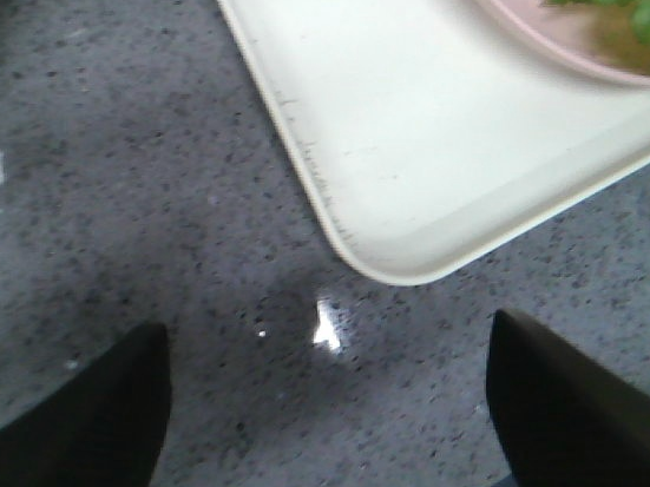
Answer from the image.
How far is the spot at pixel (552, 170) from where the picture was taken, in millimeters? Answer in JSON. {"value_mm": 233}
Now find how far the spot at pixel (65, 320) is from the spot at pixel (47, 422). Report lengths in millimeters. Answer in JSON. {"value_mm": 125}
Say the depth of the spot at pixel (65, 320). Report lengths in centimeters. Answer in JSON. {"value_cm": 19.4}
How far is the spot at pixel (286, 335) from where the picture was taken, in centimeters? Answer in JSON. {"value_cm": 21.0}
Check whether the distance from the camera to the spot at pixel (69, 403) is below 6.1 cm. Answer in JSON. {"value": false}
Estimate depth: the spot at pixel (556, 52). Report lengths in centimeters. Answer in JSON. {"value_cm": 20.5}
